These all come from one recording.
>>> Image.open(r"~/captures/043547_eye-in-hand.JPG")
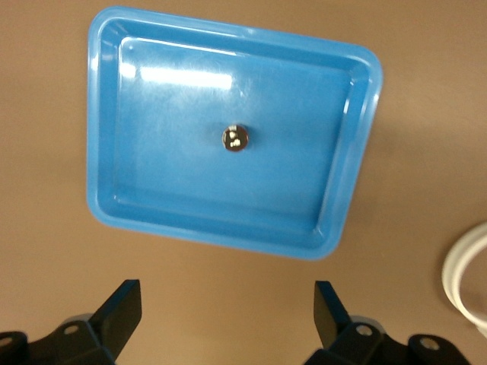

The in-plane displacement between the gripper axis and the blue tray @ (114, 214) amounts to 0.165 metres left and 0.004 metres up.
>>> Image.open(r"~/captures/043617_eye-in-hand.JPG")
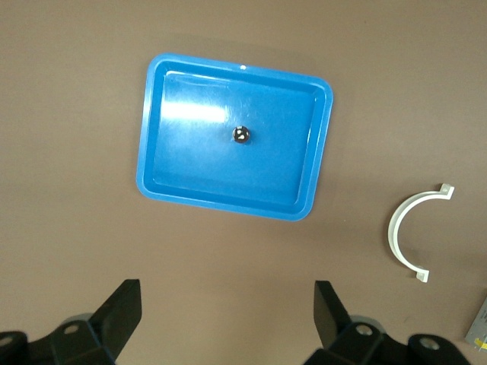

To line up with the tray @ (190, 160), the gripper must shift left.
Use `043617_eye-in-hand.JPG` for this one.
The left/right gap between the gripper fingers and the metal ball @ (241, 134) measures 0.002 metres right.
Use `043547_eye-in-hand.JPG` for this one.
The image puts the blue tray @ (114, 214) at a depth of 0.392 metres.
